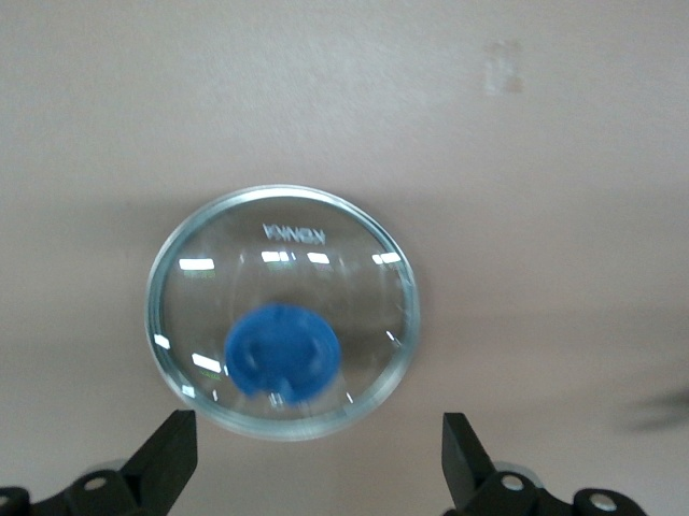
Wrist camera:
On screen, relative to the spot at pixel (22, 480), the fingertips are higher.
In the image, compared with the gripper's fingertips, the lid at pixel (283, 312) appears higher.
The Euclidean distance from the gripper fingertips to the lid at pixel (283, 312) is 67mm.
